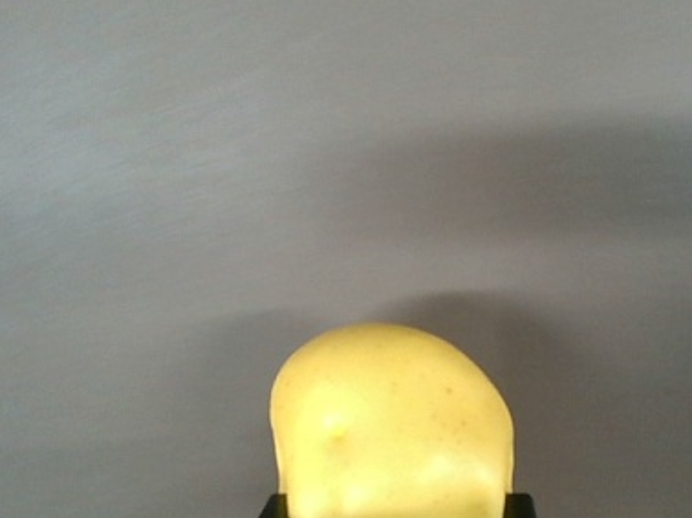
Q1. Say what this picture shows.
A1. A smooth, rounded yellow object that looks like a potato sits between my gripper's dark fingertips, in front of a plain grey surface.

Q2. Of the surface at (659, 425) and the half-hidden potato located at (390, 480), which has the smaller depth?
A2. half-hidden potato located at (390, 480)

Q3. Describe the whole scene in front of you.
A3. A plain grey surface fills most of the view, with soft, blurry shadows across it. At the bottom, a bright yellow, rounded object with a few small specks, probably a potato, is partly cut off by the edge of the picture. Small dark tips of my gripper show on either side of it.

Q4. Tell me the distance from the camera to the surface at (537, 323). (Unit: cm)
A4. 20.0

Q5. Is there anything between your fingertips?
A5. Yes, there is.

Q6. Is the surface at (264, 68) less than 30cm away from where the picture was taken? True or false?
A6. True.

